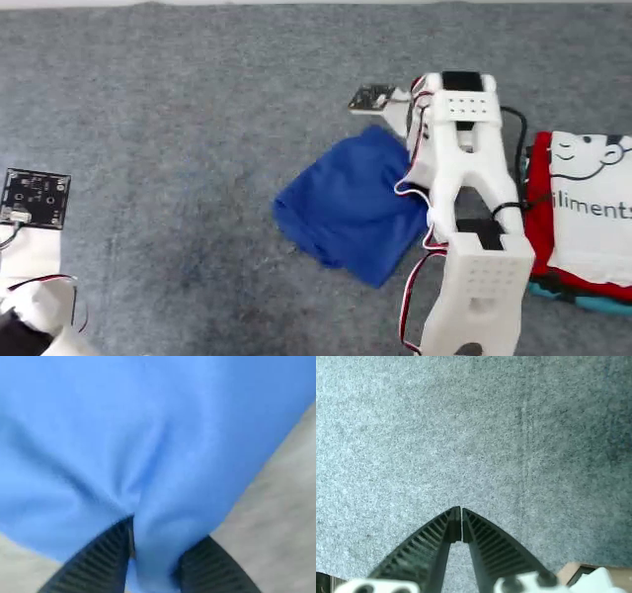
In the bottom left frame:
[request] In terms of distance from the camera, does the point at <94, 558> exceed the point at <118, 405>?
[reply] no
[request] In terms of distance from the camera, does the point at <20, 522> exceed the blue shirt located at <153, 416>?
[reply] yes
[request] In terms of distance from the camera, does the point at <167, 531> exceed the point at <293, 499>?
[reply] no
